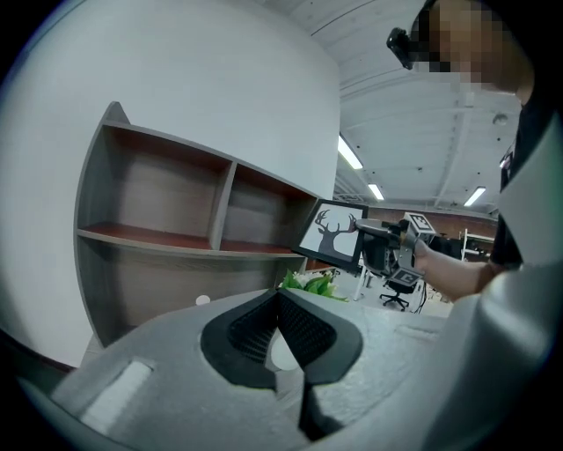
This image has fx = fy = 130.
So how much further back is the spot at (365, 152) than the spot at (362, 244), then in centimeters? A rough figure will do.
approx. 202 centimeters

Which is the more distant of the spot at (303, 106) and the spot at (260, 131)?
the spot at (303, 106)

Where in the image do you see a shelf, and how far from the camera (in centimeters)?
(158, 238), 24 centimeters

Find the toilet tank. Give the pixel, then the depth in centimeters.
toilet tank not visible

